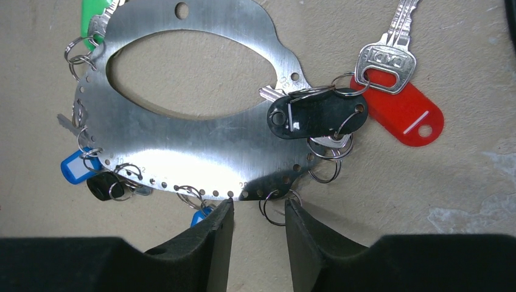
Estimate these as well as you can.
Is the blue key @ (78, 173) or the red-tagged key @ (407, 114) the nearer one?
=> the red-tagged key
From the camera, how far is the dark-tagged key @ (308, 118)? Round it.
=> 13 cm
How far is the blue key @ (78, 173) located from the red-tagged key @ (407, 114)? Round it.
=> 23 cm
